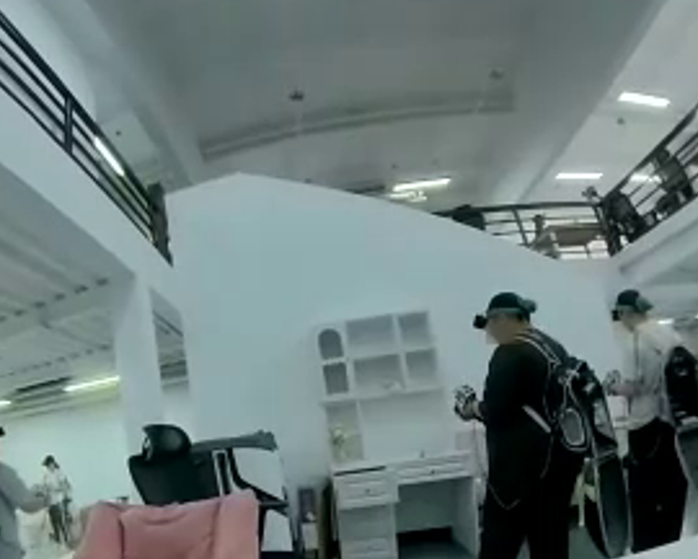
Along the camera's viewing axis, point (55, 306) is 9.1 feet out.
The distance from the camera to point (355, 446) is 9.5 feet.
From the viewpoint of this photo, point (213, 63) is 17.1 feet away.
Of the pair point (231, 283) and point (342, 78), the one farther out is point (342, 78).
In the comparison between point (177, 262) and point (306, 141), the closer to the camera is point (177, 262).
